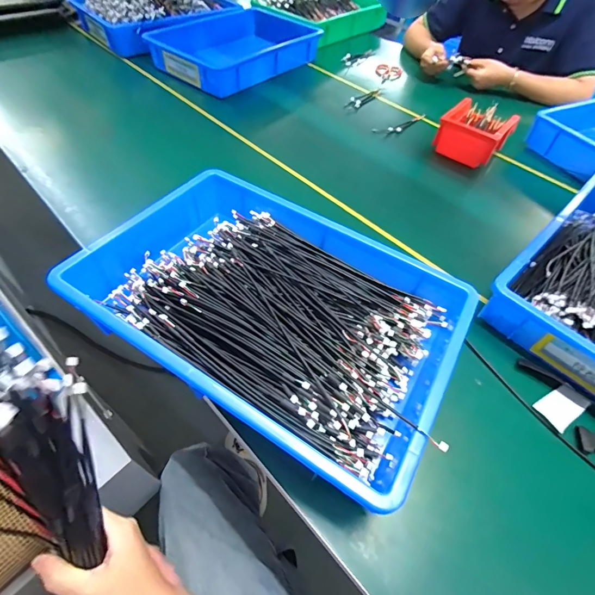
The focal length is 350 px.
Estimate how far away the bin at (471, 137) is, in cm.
79.4
